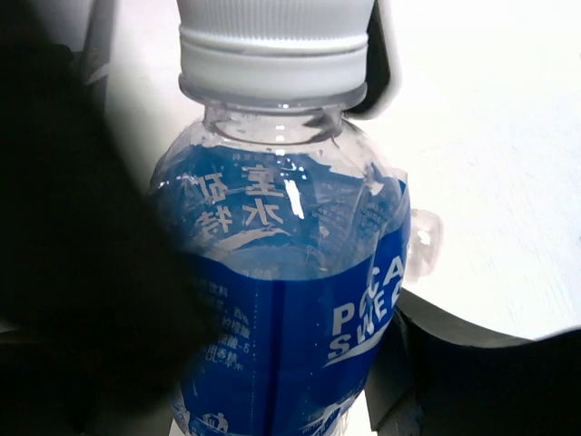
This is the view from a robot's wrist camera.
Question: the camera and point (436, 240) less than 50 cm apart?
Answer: yes

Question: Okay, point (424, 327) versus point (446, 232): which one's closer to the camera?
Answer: point (424, 327)

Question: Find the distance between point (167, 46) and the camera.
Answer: 49.2 cm

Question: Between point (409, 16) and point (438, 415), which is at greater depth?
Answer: point (409, 16)

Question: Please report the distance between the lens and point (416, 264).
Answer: 37.3 cm

